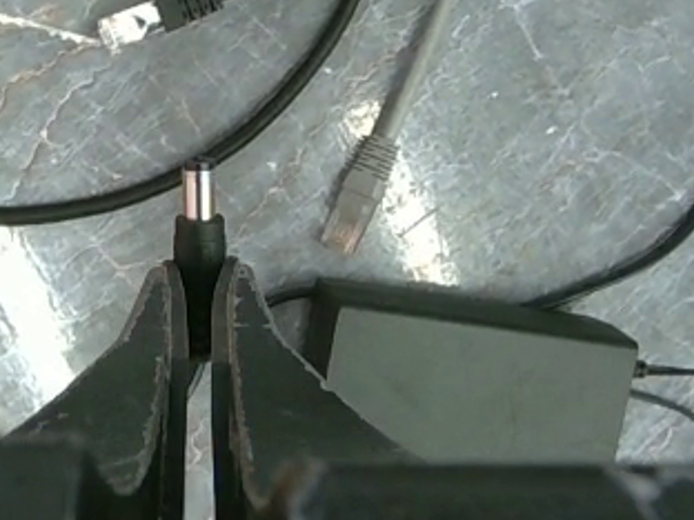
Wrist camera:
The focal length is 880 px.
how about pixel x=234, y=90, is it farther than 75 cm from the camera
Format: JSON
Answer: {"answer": false}
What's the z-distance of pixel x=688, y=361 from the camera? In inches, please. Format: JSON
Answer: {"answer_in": 14.3}
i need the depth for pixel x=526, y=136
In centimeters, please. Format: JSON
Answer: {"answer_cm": 33.5}
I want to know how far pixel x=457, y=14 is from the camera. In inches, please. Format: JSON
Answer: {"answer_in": 12.7}
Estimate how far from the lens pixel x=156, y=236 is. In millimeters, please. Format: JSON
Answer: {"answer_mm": 306}
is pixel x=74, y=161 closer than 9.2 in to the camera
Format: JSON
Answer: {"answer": false}
